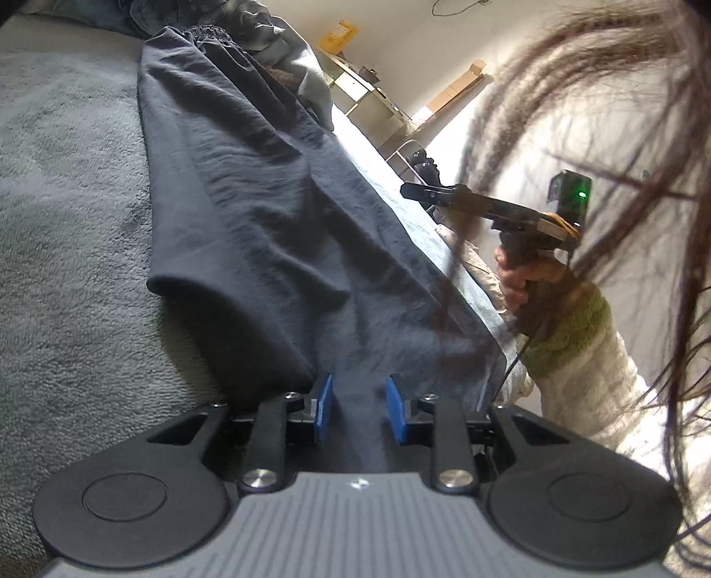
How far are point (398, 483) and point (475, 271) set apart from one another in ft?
2.30

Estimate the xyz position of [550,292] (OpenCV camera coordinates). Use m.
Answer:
(0.208, -0.012, 0.313)

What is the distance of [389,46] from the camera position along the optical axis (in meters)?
1.99

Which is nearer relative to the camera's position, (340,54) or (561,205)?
(561,205)

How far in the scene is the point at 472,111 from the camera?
174.9 centimetres

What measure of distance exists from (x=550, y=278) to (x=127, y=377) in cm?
36.0

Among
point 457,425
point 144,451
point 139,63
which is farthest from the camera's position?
point 139,63

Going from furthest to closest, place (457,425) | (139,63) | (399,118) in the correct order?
(399,118) → (139,63) → (457,425)

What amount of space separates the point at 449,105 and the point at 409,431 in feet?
7.25

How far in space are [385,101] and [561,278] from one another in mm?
1834

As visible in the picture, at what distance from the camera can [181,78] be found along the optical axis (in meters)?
0.19

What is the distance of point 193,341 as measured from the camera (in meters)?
0.11

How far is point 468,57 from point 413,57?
0.42m

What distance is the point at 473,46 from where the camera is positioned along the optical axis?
168.4cm

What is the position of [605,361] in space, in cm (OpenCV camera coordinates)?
(26.3, 6.1, 27.5)

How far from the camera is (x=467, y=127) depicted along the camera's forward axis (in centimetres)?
176.9

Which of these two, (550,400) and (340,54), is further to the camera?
(340,54)

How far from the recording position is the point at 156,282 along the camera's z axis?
9.9cm

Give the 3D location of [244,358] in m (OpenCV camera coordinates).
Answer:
(-0.039, 0.019, 0.110)

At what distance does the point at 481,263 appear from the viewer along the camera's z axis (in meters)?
0.71

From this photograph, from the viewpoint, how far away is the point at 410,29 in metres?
1.90

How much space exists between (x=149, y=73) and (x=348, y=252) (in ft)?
0.76

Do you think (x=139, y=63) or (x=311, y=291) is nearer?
(x=311, y=291)
